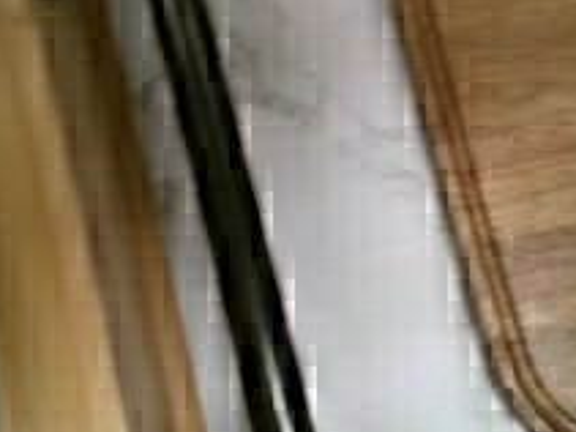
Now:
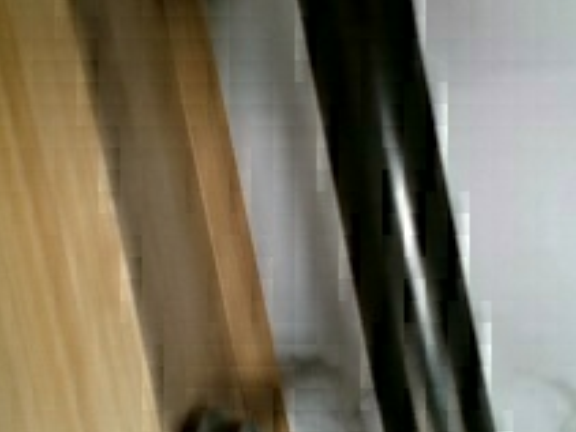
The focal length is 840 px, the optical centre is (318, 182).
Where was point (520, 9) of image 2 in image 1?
[362, 216]
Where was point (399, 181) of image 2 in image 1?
[259, 308]
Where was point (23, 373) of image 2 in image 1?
[56, 396]
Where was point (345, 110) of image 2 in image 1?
[229, 271]
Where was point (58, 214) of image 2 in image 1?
[76, 317]
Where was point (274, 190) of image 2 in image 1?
[209, 338]
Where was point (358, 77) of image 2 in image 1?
[235, 253]
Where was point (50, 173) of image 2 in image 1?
[73, 298]
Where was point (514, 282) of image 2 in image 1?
[371, 395]
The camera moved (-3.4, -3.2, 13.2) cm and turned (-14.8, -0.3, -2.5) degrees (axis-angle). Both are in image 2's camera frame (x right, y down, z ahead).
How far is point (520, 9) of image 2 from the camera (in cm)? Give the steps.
Match in image 1: (362, 216)
Lens distortion: small
Without the rotation = (362, 216) rotated by (14.8, 0.3, 2.5) degrees = (371, -2)
Shift in x = 371 - 520 = -149 px
Pixels from centre = 371 - 318 = 53 px
Depth = (focal length * move right - pixels from centre * move ahead) / shift = (840 * (-3.4) - 53 * 13.2) / (-149) = (-2856 - 699.6) / (-149) = -3555.6 / (-149) = 23.9 cm
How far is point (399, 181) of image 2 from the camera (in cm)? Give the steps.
Match in image 1: (259, 308)
Lens distortion: small
Without the rotation = (259, 308) rotated by (14.8, 0.3, 2.5) degrees = (263, 87)
Shift in x = 263 - 399 = -136 px
Pixels from centre = 263 - 318 = -55 px
Depth = (focal length * move right - pixels from centre * move ahead) / shift = (840 * (-3.4) - (-55) * 13.2) / (-136) = (-2856 - (-726)) / (-136) = -2130 / (-136) = 15.7 cm
